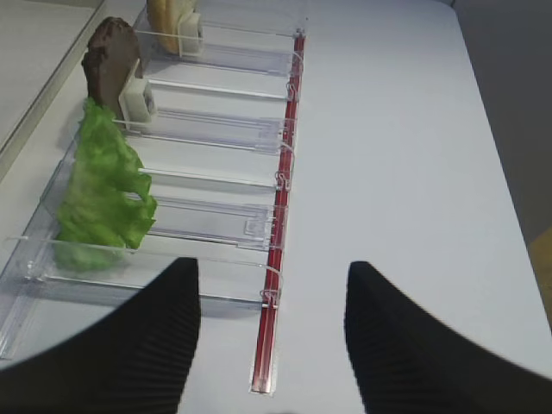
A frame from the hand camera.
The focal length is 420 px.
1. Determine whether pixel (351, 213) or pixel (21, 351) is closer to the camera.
pixel (21, 351)
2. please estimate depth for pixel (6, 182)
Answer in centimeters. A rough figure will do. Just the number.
34
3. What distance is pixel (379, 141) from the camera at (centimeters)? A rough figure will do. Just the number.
40
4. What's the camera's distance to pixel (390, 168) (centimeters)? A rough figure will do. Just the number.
38
